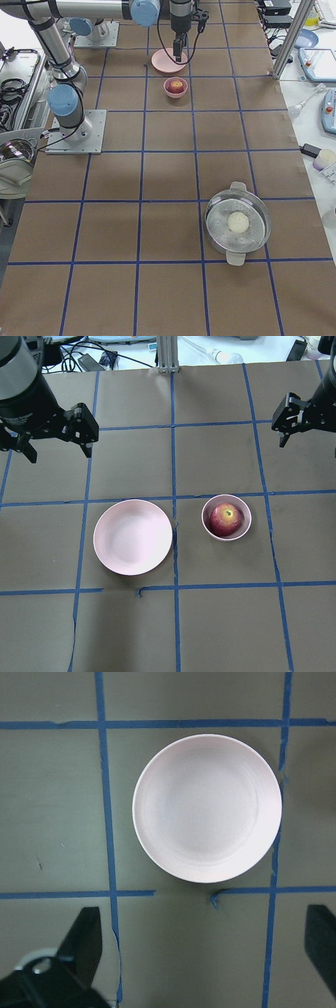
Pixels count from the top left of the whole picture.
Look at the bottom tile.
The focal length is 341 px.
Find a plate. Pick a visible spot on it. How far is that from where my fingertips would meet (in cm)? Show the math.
Where the fingertips would meet: pixel (202, 914), depth ≈ 15.9 cm
Plate: pixel (207, 807), depth ≈ 46.9 cm
Ahead = object depth - fingertip depth = 46.9 - 15.9 = 31.0 cm
Right of the fingertips ≈ 2.9 cm
Down from the fingertips ≈ -7.2 cm
Distance = √(ahead² + right² + down²) = √(31.0² + 2.9² + (-7.2)²) = 32.0 cm
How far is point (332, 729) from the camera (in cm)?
45.3
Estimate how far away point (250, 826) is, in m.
0.47
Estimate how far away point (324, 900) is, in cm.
52.0
